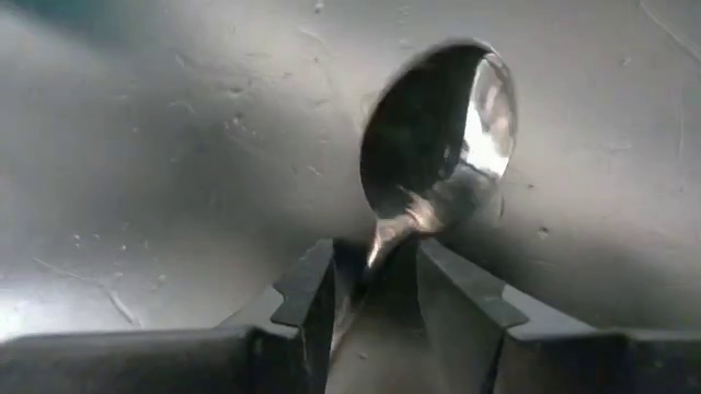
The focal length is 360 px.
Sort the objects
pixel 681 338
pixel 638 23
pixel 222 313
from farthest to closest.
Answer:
pixel 222 313
pixel 638 23
pixel 681 338

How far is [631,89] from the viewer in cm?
9.0

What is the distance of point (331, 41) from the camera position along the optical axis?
0.10 meters

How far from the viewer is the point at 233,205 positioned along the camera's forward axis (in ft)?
0.37

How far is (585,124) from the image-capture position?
9.2 cm

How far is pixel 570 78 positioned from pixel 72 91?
15.8 centimetres

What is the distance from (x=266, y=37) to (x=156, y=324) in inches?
3.96

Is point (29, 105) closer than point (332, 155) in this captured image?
No

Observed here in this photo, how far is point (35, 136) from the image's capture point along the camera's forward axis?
0.13m

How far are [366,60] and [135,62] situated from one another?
0.258ft

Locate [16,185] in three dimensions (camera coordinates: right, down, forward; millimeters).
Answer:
(-123, -4, 130)

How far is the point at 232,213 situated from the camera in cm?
11.4

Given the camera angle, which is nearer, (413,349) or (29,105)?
(413,349)

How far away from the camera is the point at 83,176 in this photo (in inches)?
4.90

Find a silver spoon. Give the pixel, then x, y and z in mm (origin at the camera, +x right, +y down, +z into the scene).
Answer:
[438,143], at (24, -14, 96)

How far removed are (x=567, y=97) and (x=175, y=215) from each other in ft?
0.40

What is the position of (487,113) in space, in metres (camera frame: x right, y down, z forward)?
(0.036, -0.022, 0.094)

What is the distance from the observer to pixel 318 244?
94 millimetres
